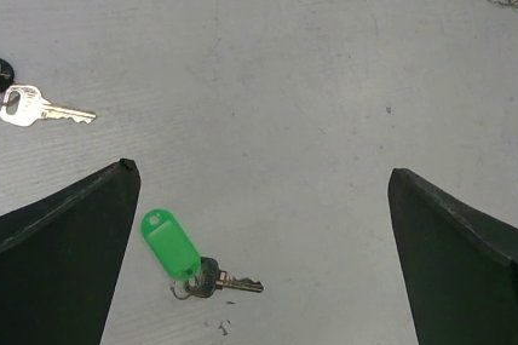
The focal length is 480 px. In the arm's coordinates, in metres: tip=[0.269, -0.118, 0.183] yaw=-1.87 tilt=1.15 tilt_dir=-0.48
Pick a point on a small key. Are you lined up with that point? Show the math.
Small key: at (33, 107)
Going straight down, the gripper lands at: (174, 203)
Offset right in the image: about -0.088 m
Offset up in the image: about 0.054 m
Image right, in the arm's axes = (cos(yaw), sin(yaw)) = (cos(-1.87), sin(-1.87)) = (-0.295, -0.956)
Image up, in the arm's axes = (-sin(yaw), cos(yaw)) = (0.956, -0.295)
Move = offset right * image right + offset up * image up = -0.088 * (-0.295, -0.956) + 0.054 * (0.956, -0.295) = (0.078, 0.068) m
New position = tip + move = (0.269, -0.118) + (0.078, 0.068) = (0.347, -0.050) m
Distance to move = sqrt(0.078^2 + 0.068^2) = 0.103 m
Lined up (within 0.02 m)? 0.103 >= 0.02, so no
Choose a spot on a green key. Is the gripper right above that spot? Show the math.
Green key: at (162, 231)
Going straight down, the gripper lands at: (174, 203)
Offset right in the image: about -0.007 m
Offset up in the image: about -0.018 m
Image right, in the arm's axes = (cos(yaw), sin(yaw)) = (cos(-1.87), sin(-1.87)) = (-0.295, -0.956)
Image up, in the arm's axes = (-sin(yaw), cos(yaw)) = (0.956, -0.295)
Move = offset right * image right + offset up * image up = -0.007 * (-0.295, -0.956) + (-0.018) * (0.956, -0.295) = (-0.015, 0.012) m
New position = tip + move = (0.269, -0.118) + (-0.015, 0.012) = (0.254, -0.106) m
Distance to move = sqrt((-0.015)^2 + 0.012^2) = 0.019 m
Lined up (within 0.02 m)? 0.019 < 0.02, so yes
